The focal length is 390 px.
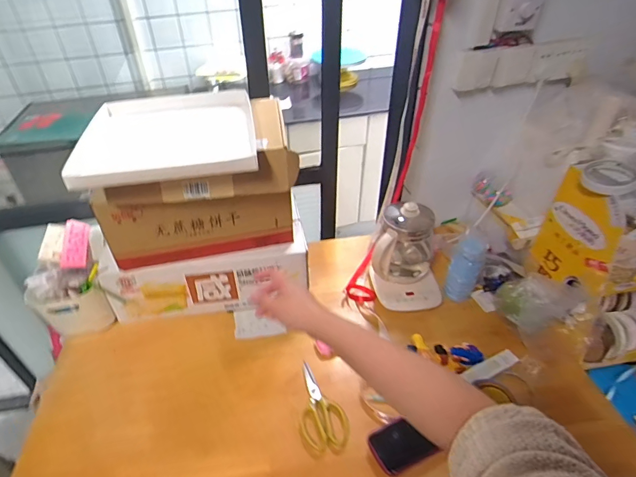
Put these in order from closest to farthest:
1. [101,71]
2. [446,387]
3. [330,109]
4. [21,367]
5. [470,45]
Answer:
[446,387], [470,45], [330,109], [21,367], [101,71]

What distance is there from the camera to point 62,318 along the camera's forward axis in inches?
34.58

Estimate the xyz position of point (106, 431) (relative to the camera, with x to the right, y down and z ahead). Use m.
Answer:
(-0.435, 0.396, 0.765)

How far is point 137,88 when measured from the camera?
81.25 inches

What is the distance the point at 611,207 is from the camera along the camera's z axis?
80.7cm

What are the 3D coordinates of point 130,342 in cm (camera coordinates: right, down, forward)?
(-46.3, 25.5, 92.1)

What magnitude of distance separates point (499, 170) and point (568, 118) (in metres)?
0.192

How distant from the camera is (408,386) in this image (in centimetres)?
45.2

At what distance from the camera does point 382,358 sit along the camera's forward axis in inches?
18.36

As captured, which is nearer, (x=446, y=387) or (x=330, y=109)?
(x=446, y=387)

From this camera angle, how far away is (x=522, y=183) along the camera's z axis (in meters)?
1.090

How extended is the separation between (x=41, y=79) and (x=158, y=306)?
67.31 inches

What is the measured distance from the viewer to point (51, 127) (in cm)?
172.6

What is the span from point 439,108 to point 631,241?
0.549 m

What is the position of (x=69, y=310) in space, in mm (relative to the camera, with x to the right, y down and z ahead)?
(-588, 171, 874)

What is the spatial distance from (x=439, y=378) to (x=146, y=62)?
85.76 inches

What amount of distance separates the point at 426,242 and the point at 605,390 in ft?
1.805

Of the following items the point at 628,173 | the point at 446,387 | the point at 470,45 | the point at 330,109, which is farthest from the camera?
the point at 330,109

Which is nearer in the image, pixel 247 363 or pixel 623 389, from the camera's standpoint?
pixel 247 363

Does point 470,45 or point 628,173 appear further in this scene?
point 470,45

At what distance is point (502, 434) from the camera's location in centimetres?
35.7

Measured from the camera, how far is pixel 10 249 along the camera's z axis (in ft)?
3.650

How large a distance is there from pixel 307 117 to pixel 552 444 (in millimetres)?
2098
